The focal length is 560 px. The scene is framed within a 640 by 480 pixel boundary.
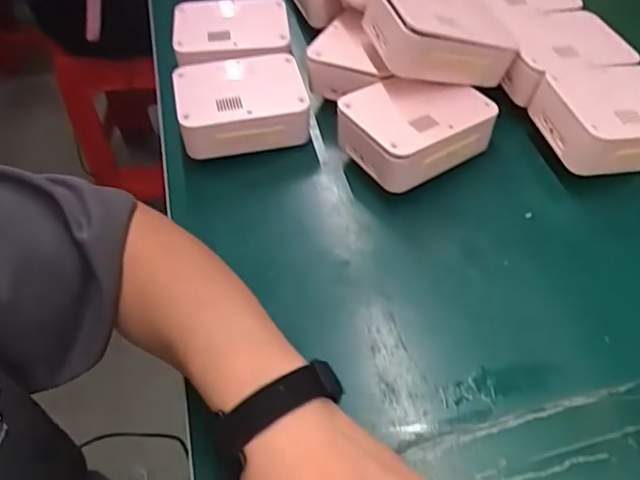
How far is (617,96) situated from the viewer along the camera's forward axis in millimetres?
489

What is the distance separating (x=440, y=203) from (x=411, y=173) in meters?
0.040

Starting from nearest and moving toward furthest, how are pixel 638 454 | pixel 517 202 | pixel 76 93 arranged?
pixel 638 454
pixel 517 202
pixel 76 93

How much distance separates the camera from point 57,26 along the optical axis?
42.89 inches

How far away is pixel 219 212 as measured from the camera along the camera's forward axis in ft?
1.940

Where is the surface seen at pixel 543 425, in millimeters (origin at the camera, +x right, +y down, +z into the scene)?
(156, 129, 383)

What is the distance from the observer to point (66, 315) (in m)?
0.356

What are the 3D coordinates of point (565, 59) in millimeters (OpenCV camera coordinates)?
(233, -171, 521)

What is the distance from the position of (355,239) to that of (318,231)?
42 millimetres

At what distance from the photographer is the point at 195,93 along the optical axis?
0.564 metres

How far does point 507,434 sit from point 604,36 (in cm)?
41.3

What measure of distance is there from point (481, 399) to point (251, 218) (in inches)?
11.89

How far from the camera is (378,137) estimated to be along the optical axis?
47.7 cm

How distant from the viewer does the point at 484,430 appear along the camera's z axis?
0.387 meters

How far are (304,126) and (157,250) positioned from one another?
233 mm

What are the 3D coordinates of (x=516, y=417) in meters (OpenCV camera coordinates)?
(0.138, 0.125, 0.388)

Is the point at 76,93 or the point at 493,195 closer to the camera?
the point at 493,195

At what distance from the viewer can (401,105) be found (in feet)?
1.702

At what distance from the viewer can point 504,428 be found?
38.6cm

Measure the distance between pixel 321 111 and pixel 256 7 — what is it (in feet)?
0.533

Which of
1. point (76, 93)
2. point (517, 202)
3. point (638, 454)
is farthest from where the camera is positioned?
point (76, 93)

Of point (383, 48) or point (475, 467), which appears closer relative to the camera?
point (475, 467)
